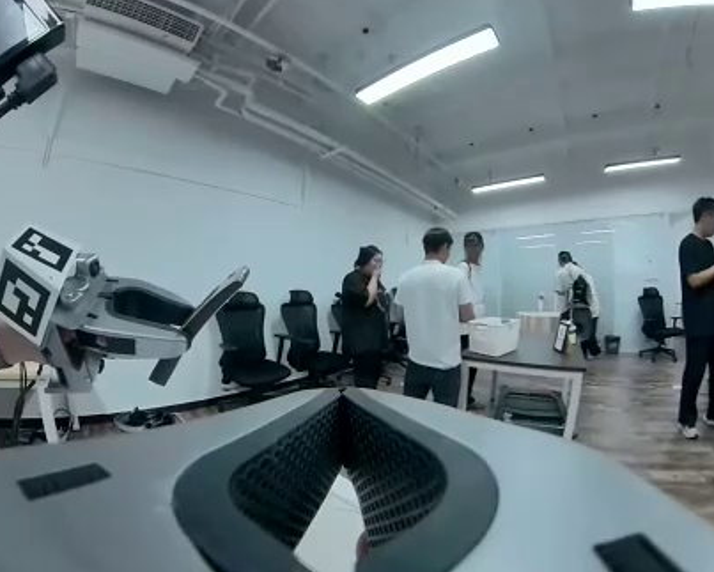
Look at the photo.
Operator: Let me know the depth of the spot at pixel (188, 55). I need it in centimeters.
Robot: Close to 148.3cm.
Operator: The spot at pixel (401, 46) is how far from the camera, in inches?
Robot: 86.9in or so.
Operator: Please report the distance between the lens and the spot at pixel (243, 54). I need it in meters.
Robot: It's 1.907m away.
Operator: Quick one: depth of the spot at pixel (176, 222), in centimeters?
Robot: Estimated at 213.0cm.
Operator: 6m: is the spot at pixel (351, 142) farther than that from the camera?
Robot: no
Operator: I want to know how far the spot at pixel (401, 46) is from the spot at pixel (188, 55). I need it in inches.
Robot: The distance is about 83.3in.
